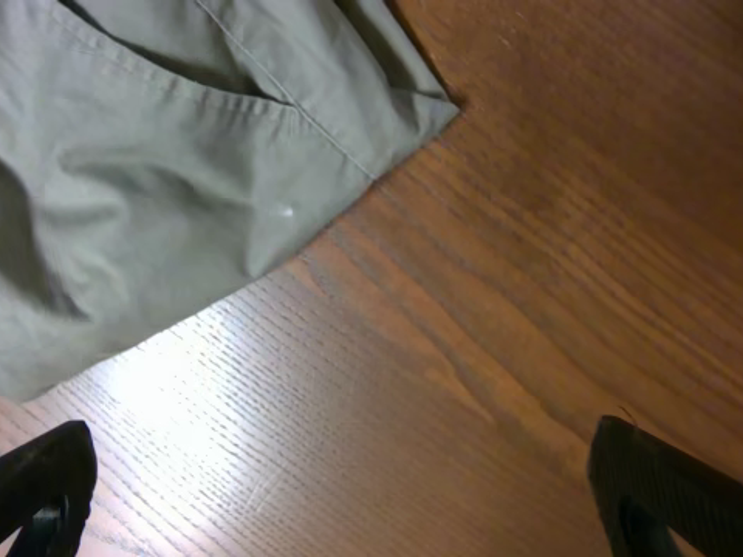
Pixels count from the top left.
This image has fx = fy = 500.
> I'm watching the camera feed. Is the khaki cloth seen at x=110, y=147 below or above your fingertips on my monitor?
In the camera image, the khaki cloth seen at x=110, y=147 is above the fingertips.
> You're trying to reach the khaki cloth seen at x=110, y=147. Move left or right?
I'd say left.
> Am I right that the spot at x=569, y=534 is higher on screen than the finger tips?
No.
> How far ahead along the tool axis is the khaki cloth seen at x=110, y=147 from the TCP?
0.175 meters along the approach axis.
